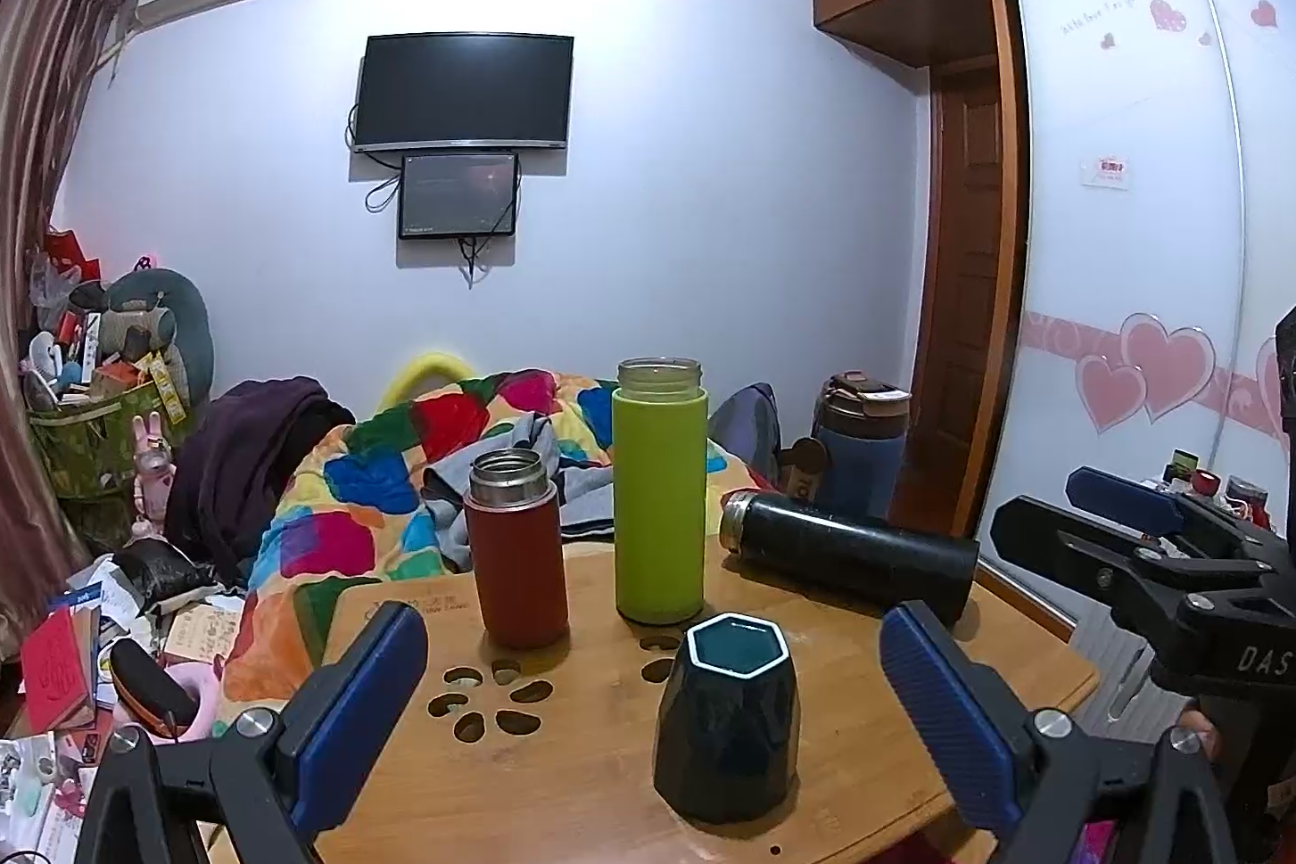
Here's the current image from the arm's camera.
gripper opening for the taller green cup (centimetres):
5.9
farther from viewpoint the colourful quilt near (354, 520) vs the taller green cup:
colourful quilt
